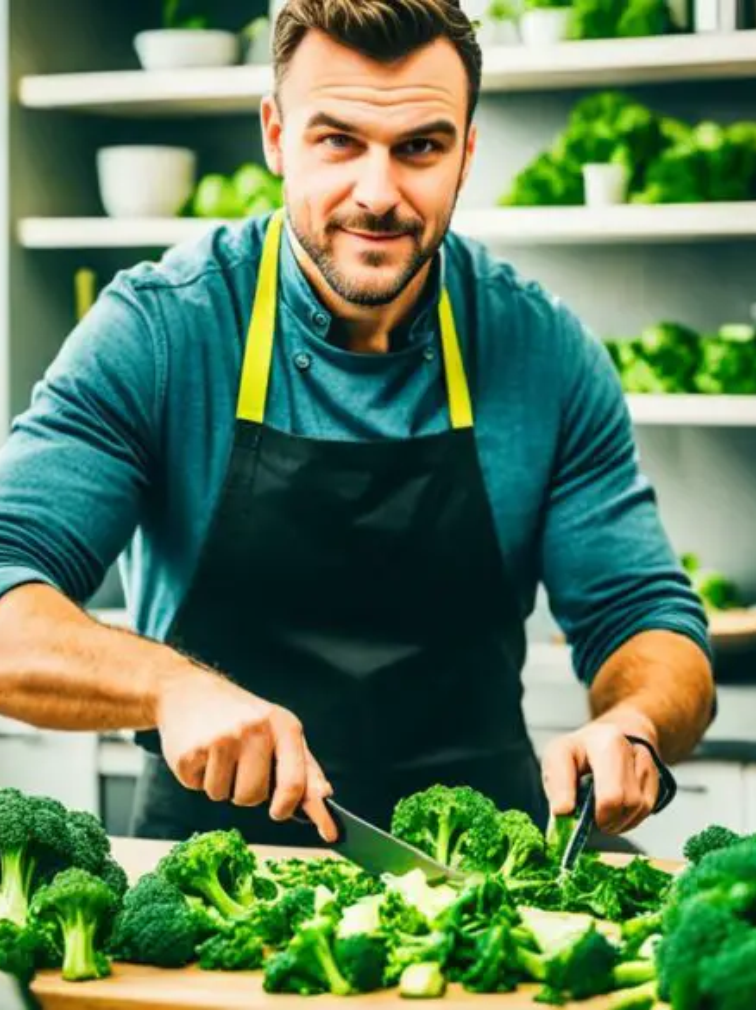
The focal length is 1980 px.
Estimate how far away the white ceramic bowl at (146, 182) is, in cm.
426.6
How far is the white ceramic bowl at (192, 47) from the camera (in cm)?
416.8
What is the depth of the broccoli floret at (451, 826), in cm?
189.5
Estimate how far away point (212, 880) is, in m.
1.75
